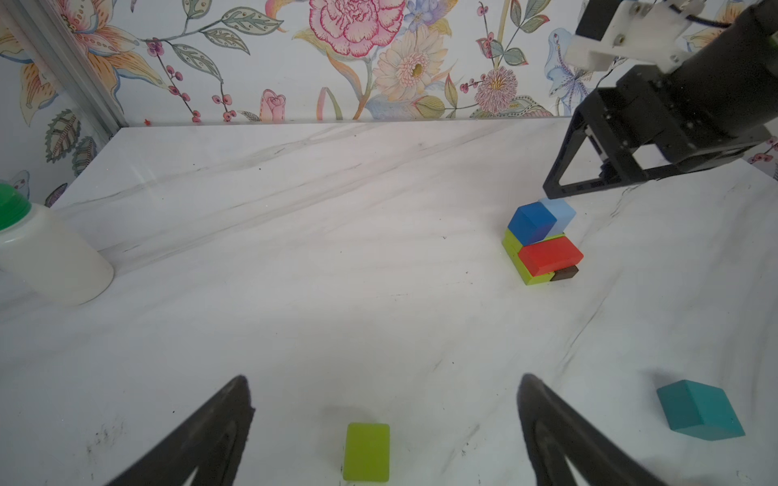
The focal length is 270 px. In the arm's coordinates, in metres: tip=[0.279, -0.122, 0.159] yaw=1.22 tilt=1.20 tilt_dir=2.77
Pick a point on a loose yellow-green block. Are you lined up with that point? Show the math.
Loose yellow-green block: pixel (366, 452)
Where the gripper would land, going straight down: (372, 447)
Error right in the image ≈ -0.004 m
Error up in the image ≈ -0.003 m
Image right, in the arm's axes = (cos(yaw), sin(yaw)) = (cos(1.22), sin(1.22)) = (0.344, 0.939)
Image up, in the arm's axes = (-sin(yaw), cos(yaw)) = (-0.939, 0.344)
Move = error right × image right + error up × image up = -0.004 × (0.344, 0.939) + (-0.003) × (-0.939, 0.344) = (0.001, -0.005) m
New position = tip + move = (0.279, -0.122) + (0.001, -0.005) = (0.280, -0.127) m
Distance to move = √(0.001² + (-0.005)²) = 0.005 m
Lined up (within 0.02 m)? 0.005 < 0.02, so yes
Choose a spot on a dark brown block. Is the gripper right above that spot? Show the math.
Dark brown block: pixel (566, 273)
Where the gripper would land, going straight down: (372, 447)
Error right in the image ≈ 0.215 m
Error up in the image ≈ 0.147 m
Image right, in the arm's axes = (cos(yaw), sin(yaw)) = (cos(1.22), sin(1.22)) = (0.344, 0.939)
Image up, in the arm's axes = (-sin(yaw), cos(yaw)) = (-0.939, 0.344)
Move = error right × image right + error up × image up = 0.215 × (0.344, 0.939) + 0.147 × (-0.939, 0.344) = (-0.064, 0.252) m
New position = tip + move = (0.279, -0.122) + (-0.064, 0.252) = (0.215, 0.130) m
Distance to move = √((-0.064)² + 0.252²) = 0.260 m
Lined up (within 0.02 m)? 0.260 ≥ 0.02, so no
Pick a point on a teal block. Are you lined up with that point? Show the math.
Teal block: pixel (699, 410)
Where the gripper would land, going straight down: (372, 447)
Error right in the image ≈ 0.251 m
Error up in the image ≈ 0.019 m
Image right, in the arm's axes = (cos(yaw), sin(yaw)) = (cos(1.22), sin(1.22)) = (0.344, 0.939)
Image up, in the arm's axes = (-sin(yaw), cos(yaw)) = (-0.939, 0.344)
Move = error right × image right + error up × image up = 0.251 × (0.344, 0.939) + 0.019 × (-0.939, 0.344) = (0.069, 0.242) m
New position = tip + move = (0.279, -0.122) + (0.069, 0.242) = (0.348, 0.120) m
Distance to move = √(0.069² + 0.242²) = 0.252 m
Lined up (within 0.02 m)? 0.252 ≥ 0.02, so no
